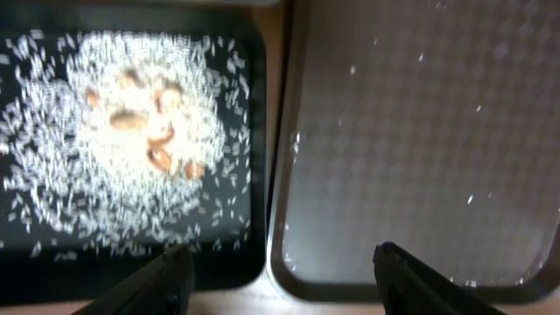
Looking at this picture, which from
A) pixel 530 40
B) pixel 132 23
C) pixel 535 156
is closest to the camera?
pixel 132 23

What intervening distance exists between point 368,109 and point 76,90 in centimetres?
21.4

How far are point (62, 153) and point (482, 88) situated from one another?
13.04 inches

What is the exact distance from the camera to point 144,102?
0.196 m

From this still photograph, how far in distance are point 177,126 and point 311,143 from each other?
0.101 metres

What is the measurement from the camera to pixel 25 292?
19.5 cm

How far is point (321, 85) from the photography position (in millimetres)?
217

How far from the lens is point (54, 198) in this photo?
0.683ft

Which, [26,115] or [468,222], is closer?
[26,115]

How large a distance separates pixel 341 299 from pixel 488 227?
0.508 ft

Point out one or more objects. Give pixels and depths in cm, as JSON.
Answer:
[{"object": "black tray", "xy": [48, 268], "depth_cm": 21.6}]

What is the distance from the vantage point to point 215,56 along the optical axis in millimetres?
203

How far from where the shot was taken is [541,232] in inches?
10.76

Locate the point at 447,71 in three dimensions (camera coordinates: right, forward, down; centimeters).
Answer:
(13.4, 22.8, -7.0)

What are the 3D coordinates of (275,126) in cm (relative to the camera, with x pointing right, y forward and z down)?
(-0.5, 21.9, -2.4)

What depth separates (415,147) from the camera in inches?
9.39

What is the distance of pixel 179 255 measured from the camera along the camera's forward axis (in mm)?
85

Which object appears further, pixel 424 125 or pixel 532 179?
pixel 532 179
